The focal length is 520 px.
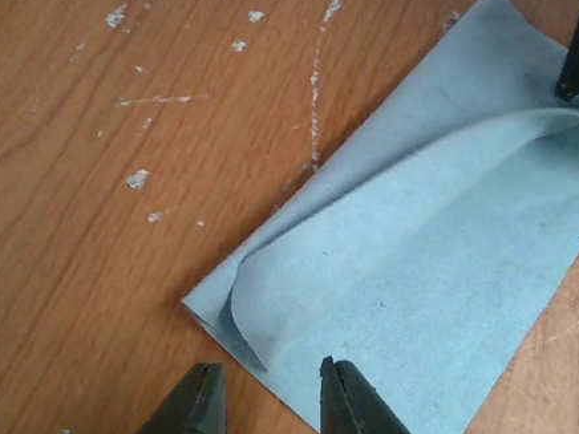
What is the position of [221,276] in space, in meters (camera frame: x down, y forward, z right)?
(0.015, 0.131, -0.017)

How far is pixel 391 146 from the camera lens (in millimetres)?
145

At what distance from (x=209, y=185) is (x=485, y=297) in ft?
0.26

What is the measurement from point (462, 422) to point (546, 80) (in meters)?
0.10

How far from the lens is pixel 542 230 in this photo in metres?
0.14

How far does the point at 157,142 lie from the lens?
0.15m

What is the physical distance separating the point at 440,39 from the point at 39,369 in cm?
14.8

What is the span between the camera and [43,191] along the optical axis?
13.9 centimetres

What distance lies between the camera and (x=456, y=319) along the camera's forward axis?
0.14m

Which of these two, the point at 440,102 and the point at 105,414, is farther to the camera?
the point at 440,102

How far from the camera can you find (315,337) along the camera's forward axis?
13.1cm

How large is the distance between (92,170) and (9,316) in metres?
0.04

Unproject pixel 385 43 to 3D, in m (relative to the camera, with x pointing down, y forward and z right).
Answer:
(-0.054, 0.161, 0.030)

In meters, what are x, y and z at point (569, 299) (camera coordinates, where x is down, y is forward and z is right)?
(0.021, 0.139, 0.073)

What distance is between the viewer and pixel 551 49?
0.16m

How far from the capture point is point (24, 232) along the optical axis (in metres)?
0.14

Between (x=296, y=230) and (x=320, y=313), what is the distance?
21 millimetres

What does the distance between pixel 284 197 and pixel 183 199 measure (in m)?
0.03

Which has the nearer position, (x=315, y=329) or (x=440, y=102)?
(x=315, y=329)

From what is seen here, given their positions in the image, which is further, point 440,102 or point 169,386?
point 440,102

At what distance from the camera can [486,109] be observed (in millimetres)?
153
